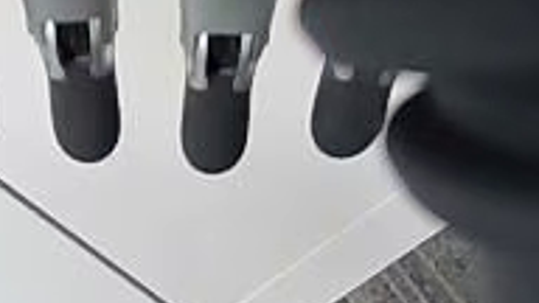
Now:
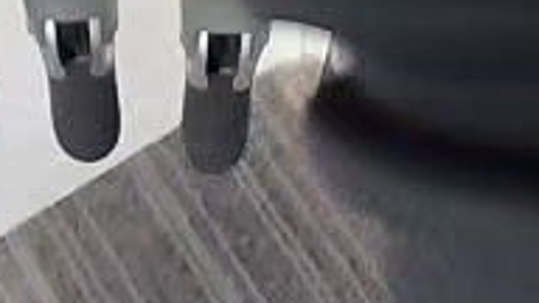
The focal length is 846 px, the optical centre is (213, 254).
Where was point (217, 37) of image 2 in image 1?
on the gripper
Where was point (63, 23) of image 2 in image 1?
on the gripper
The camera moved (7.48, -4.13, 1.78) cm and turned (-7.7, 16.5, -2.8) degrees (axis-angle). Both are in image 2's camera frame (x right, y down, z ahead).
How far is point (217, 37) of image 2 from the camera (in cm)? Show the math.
Match in image 1: it moves with the camera, so can't triangulate
Estimated depth ≈ 19.2 cm
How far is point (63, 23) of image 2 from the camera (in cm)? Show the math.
Match in image 1: it moves with the camera, so can't triangulate
Estimated depth ≈ 15.5 cm
